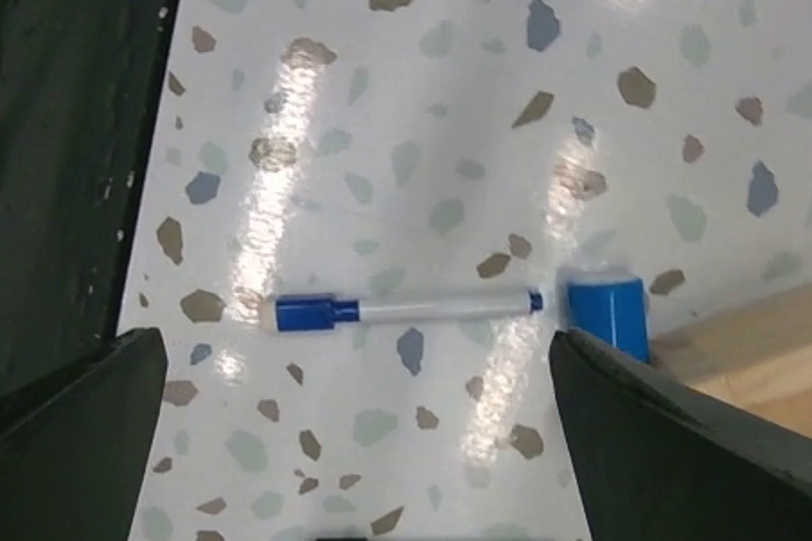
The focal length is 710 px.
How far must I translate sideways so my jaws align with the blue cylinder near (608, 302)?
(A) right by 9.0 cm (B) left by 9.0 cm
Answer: A
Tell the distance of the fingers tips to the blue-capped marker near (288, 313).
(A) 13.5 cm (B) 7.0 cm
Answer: A
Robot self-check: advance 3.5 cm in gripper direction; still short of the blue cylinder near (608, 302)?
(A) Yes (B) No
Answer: A
